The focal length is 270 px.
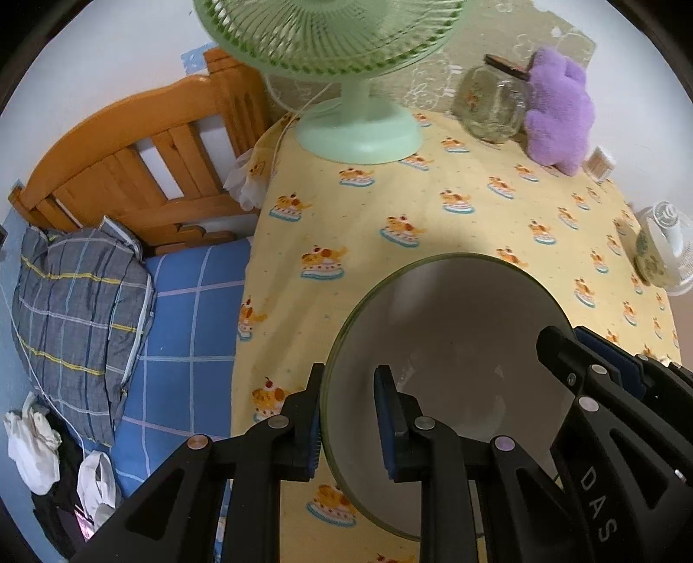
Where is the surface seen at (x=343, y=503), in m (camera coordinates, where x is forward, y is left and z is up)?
(0.148, 0.004, -0.141)

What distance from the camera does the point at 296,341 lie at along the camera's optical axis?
0.637 ft

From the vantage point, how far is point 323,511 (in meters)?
0.145

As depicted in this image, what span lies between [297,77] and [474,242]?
23.1cm

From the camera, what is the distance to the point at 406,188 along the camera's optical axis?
261 mm

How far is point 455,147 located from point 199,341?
1.866 feet

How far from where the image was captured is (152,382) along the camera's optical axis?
1.497 feet

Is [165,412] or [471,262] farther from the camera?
[165,412]

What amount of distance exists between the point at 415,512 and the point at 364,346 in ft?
0.251

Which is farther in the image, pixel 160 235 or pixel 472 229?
pixel 160 235

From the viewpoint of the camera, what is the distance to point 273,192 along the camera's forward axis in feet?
0.846

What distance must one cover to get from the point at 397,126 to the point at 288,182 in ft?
0.532

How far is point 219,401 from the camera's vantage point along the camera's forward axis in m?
0.438

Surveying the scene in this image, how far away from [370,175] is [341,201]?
5.3 centimetres

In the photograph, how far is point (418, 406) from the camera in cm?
8.6

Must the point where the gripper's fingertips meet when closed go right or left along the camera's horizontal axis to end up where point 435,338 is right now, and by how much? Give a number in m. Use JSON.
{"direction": "right", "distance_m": 0.042}

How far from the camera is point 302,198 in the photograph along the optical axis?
25.0 cm

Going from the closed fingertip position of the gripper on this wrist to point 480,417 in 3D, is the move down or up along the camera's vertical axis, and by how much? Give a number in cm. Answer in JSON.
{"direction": "down", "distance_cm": 3.0}

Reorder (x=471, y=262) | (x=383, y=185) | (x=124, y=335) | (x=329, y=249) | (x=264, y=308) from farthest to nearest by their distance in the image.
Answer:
(x=124, y=335)
(x=383, y=185)
(x=329, y=249)
(x=264, y=308)
(x=471, y=262)

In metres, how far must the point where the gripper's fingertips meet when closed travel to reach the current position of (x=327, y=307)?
0.083

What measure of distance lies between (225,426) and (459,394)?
451mm

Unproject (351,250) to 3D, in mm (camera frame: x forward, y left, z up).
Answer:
(227, -2, 44)

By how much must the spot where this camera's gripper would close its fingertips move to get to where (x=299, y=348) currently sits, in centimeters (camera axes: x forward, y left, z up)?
(6.1, 3.6, 0.0)

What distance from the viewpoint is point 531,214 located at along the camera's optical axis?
0.847 feet

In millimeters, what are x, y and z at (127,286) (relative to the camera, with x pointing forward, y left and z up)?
(470, 525, 38)

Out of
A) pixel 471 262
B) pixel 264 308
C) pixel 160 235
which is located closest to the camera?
pixel 471 262
